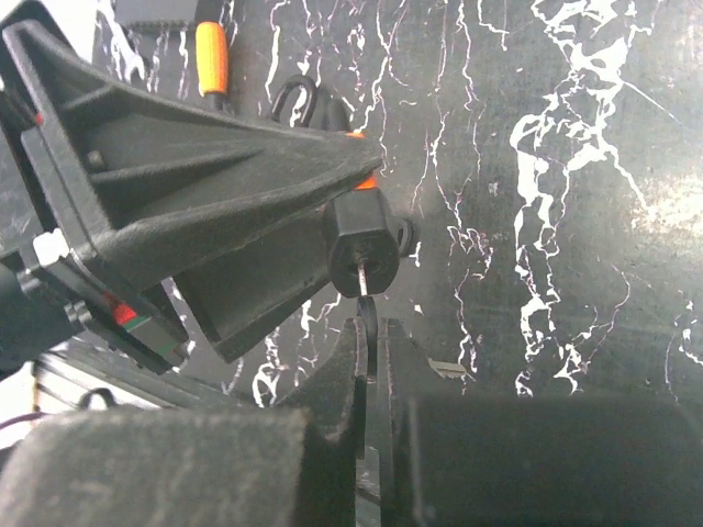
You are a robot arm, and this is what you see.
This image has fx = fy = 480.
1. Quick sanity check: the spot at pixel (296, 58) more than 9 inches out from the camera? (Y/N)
Y
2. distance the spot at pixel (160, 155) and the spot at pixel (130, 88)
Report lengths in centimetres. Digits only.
2.4
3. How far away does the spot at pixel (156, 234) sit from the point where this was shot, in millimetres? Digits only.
119
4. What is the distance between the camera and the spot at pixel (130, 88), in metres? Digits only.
0.151
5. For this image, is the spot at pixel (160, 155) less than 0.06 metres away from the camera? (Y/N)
N
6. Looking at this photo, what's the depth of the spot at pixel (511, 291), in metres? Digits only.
0.263
